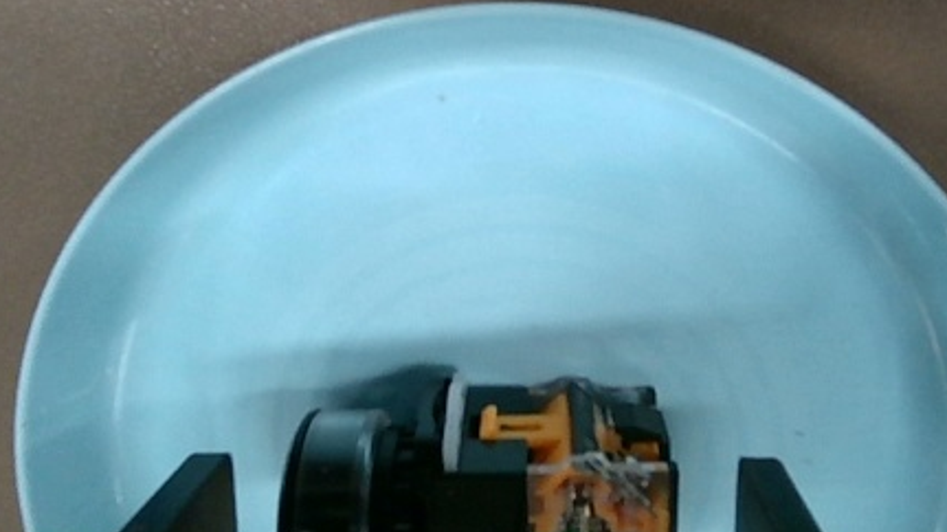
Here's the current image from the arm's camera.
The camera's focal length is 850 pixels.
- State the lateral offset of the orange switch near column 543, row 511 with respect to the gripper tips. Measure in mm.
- Right 11 mm.
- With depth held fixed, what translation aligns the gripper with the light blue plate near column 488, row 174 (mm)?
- Right 2 mm, up 64 mm.
